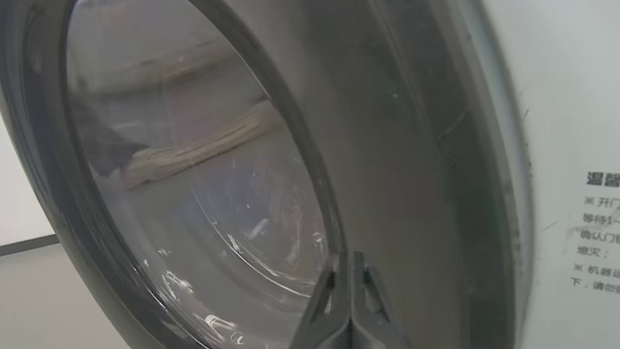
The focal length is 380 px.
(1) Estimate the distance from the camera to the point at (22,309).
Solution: ~106.9 centimetres
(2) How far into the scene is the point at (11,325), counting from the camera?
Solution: ~99.5 centimetres
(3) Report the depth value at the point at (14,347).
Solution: ~89.6 centimetres
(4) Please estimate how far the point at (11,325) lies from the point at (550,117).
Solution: ~131.0 centimetres
